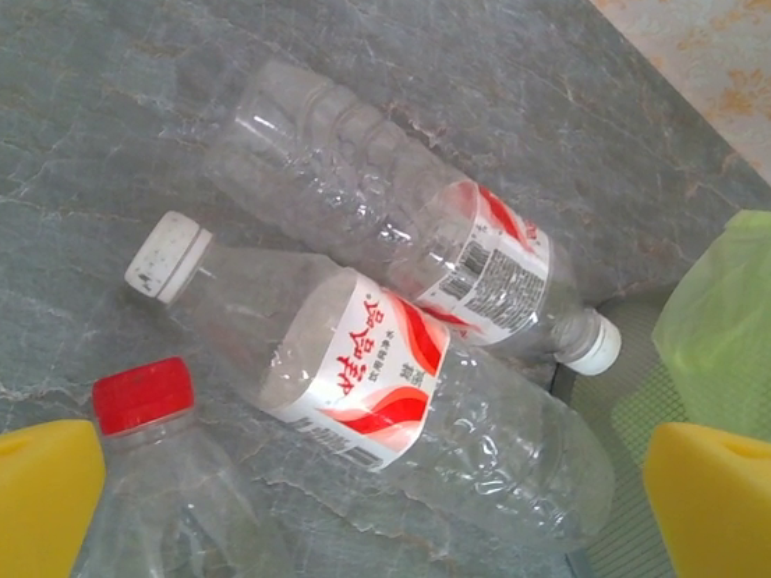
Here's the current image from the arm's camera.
### If you wanted to hide one of these under the other, which would go on top, the barcoded bottle seen at (321, 347) or the white cap seen at (166, 261)?
The barcoded bottle

### If something is placed just left of the red-and-white label seen at (364, 404) in the picture, is it on the side of the red-and-white label seen at (364, 404) that faces the white cap seen at (166, 261)?
Yes

### To group a napkin with the white cap seen at (166, 261), which side of the photo, left or right, should it be placed on?
Left

### Holding which one near the lens would let the robot see less of the scene, the red-and-white label seen at (364, 404) or the white cap seen at (166, 261)?
The red-and-white label

### With pixel rows counted downward from the top edge, which has the smaller row number, the red-and-white label seen at (364, 404) or the white cap seen at (166, 261)?
The white cap

